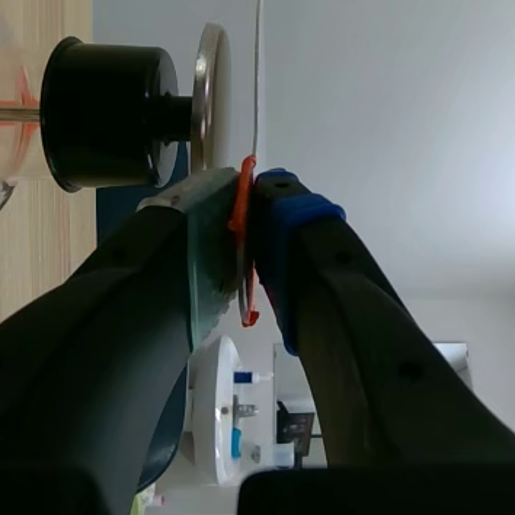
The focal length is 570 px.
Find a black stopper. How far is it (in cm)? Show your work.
Pixel: (114, 115)
Opposite edges: (40, 114), (189, 114)
Apparent size = 189 − 40 = 149 px
Real size ≈ 3.5 cm
Depth = focal length × real size / apparent size = 570 × 3.5 / 149 = 13.4 cm
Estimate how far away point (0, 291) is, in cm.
34.8
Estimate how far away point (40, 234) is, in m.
0.403
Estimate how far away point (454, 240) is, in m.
2.292
